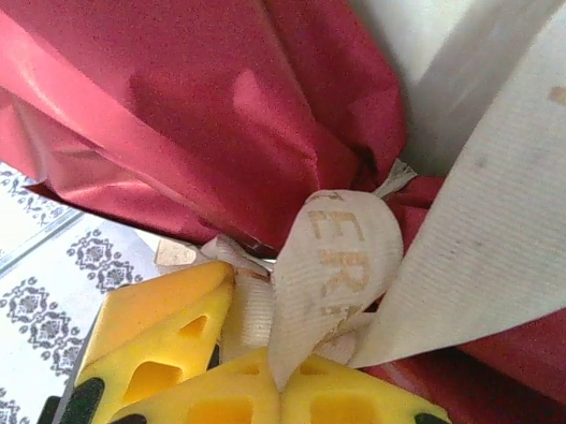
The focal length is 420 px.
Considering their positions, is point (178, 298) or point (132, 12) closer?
point (132, 12)

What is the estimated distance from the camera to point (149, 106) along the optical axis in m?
0.080

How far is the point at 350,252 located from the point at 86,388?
60mm

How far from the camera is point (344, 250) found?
79mm

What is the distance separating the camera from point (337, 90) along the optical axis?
0.115 m

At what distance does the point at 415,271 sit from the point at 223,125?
49mm

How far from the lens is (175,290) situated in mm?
103

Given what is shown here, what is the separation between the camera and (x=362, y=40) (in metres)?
0.111

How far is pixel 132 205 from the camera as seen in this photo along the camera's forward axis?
0.435 feet

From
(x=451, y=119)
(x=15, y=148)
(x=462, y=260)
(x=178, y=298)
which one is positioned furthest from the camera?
(x=15, y=148)

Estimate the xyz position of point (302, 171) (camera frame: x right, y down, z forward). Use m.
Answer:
(0.005, -0.010, 0.101)

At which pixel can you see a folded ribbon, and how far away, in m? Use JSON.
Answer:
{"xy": [339, 259], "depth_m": 0.078}

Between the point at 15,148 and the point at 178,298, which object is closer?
the point at 178,298

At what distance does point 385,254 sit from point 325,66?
5.5 centimetres

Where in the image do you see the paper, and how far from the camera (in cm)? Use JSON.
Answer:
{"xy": [147, 76], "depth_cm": 7.8}

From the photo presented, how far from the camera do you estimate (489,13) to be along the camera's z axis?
9.5cm

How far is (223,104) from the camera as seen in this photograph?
0.287 feet

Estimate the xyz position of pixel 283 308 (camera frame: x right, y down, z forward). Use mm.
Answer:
(0, 17, 73)

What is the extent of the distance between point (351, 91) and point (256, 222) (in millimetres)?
46
